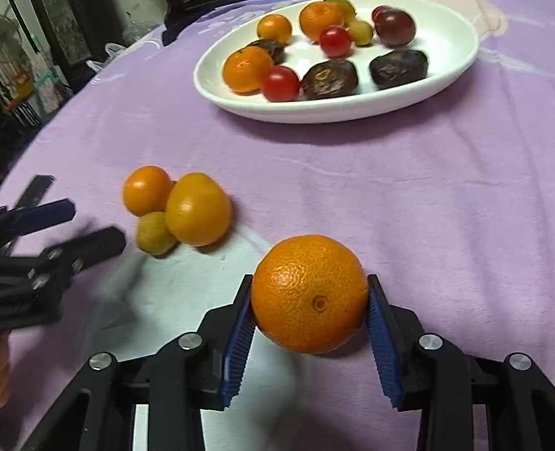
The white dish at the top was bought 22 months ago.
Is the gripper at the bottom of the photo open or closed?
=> Closed around an orange fruit
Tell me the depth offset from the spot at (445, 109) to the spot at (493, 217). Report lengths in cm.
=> -5.1 centimeters
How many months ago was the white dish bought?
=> The white dish was bought 22 months ago.
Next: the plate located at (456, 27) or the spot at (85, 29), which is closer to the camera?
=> The plate located at (456, 27)
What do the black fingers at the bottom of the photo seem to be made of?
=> Black plastic
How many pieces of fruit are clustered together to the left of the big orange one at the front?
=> There are three pieces of fruit in the cluster.
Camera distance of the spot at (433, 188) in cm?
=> 15.2 centimeters
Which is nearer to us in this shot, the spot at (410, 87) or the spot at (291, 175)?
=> The spot at (410, 87)
